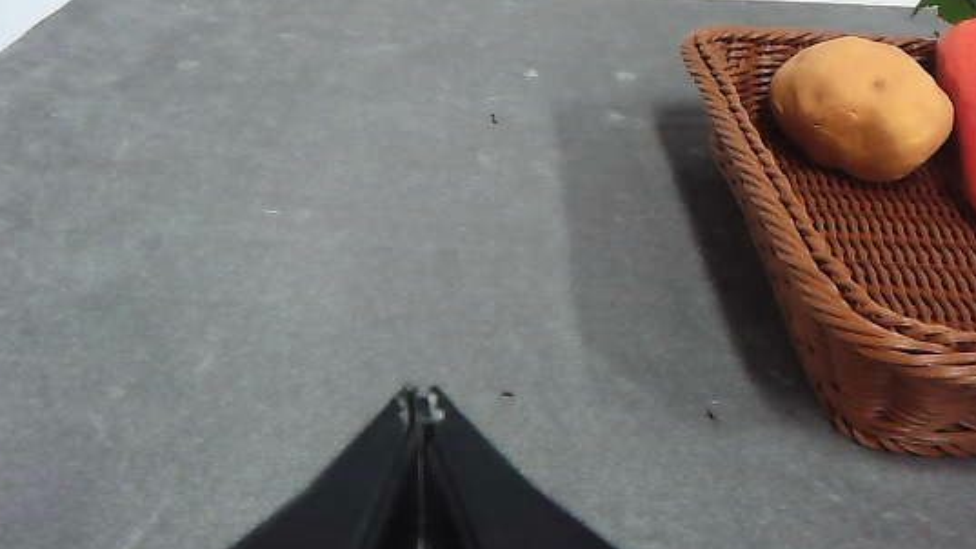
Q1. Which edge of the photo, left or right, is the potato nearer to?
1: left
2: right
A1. 2: right

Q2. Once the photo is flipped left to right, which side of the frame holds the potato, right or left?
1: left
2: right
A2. 1: left

